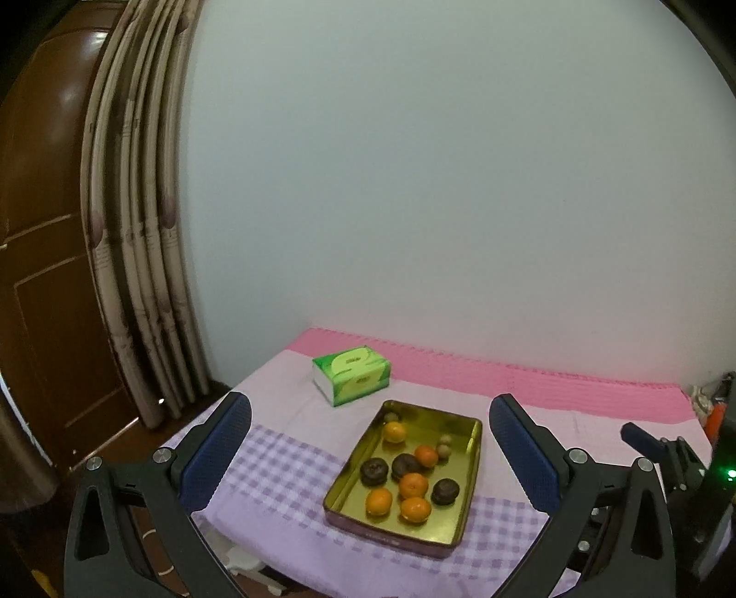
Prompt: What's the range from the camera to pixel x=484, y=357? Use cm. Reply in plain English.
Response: It's about 67.4 cm away.

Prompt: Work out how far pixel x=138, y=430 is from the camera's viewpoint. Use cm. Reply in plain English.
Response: About 90.0 cm from the camera.

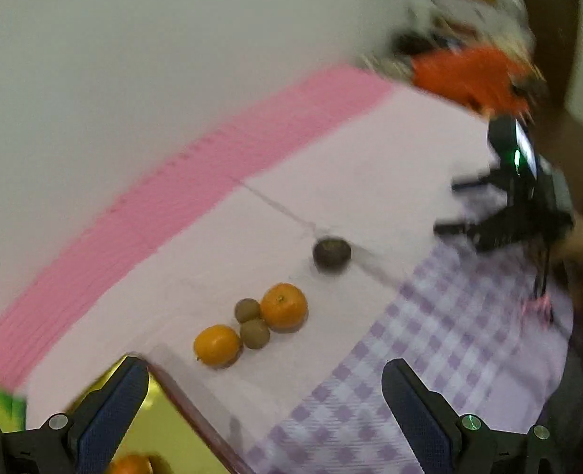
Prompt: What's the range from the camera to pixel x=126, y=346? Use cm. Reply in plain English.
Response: It's about 25.5 cm away.

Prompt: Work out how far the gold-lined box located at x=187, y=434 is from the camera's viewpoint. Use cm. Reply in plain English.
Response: About 19.6 cm from the camera.

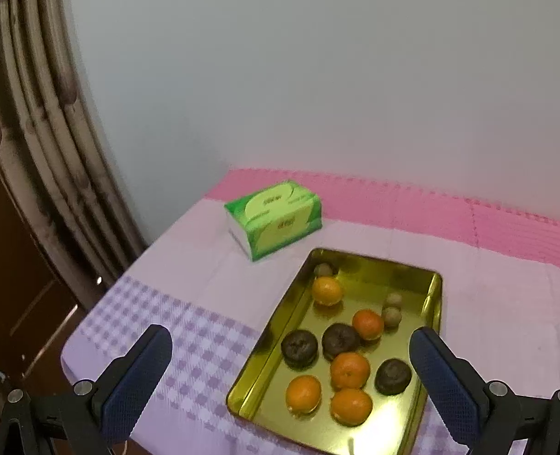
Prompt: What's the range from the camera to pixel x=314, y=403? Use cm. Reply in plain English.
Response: It's about 23.3 cm away.

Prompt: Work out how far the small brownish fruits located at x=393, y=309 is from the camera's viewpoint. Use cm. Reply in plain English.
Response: About 30.4 cm from the camera.

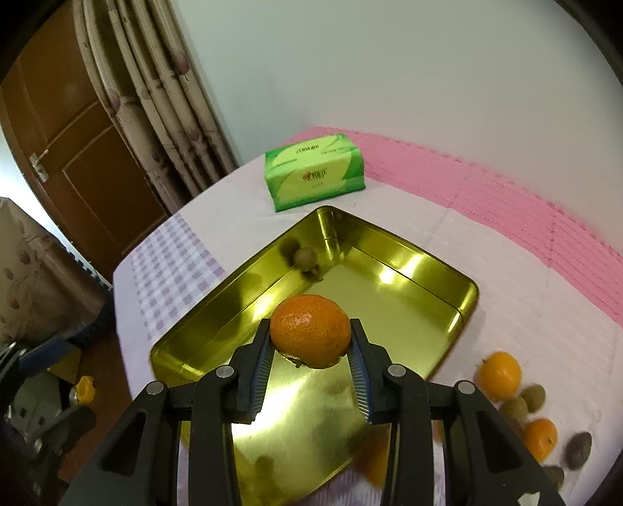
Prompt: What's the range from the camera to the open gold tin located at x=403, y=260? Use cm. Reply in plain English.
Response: It's about 20.0 cm away.

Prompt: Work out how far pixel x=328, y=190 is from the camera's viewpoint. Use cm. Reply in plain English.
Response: About 31.2 cm from the camera.

